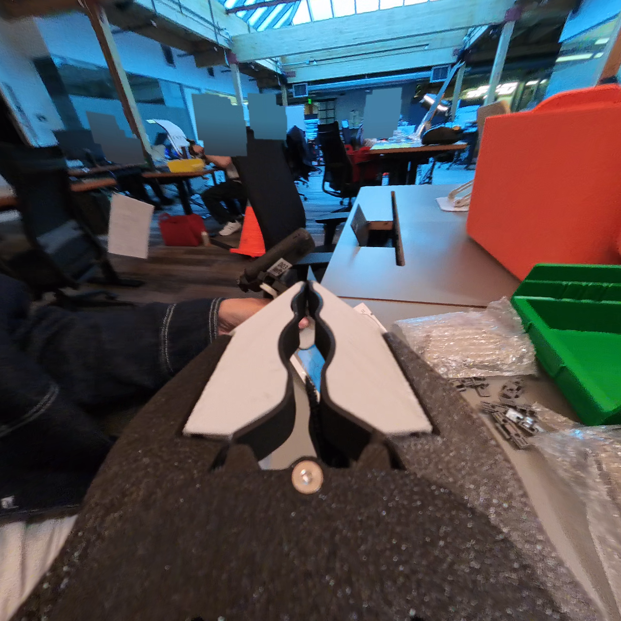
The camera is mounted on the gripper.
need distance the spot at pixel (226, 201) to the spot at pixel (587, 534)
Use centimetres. roughly 353.6 centimetres
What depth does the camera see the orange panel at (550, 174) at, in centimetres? roughly 40.5 centimetres
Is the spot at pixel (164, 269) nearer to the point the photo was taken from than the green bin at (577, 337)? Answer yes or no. no
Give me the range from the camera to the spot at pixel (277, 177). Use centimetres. roughly 105.6 centimetres
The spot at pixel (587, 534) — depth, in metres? roughly 0.203 metres
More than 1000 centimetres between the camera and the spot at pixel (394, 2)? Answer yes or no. no
